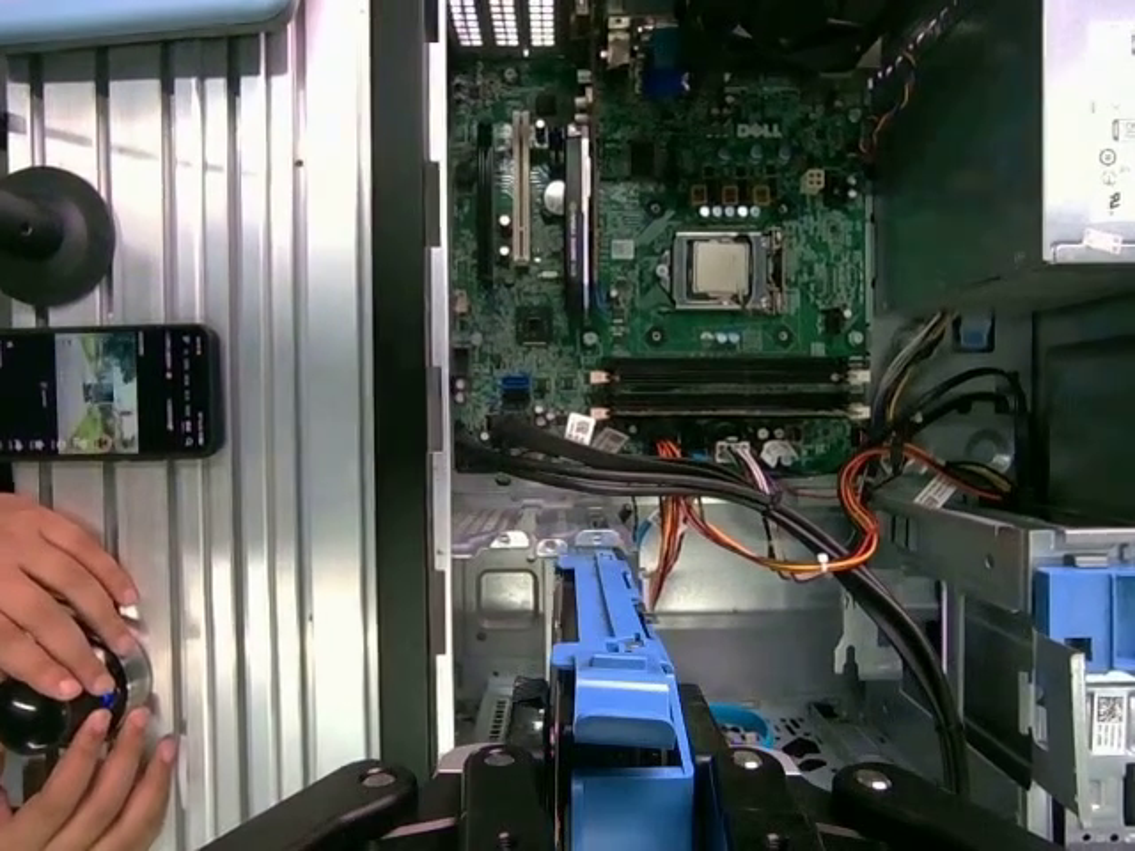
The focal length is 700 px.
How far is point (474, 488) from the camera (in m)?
0.42
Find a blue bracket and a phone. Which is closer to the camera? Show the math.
Blue bracket: at (628, 704), depth ≈ 12.3 cm
Phone: at (112, 390), depth ≈ 41.2 cm
Comparison: 12.3 < 41.2
Closer to the camera: blue bracket
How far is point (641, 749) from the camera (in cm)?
12.2
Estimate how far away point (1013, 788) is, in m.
0.28
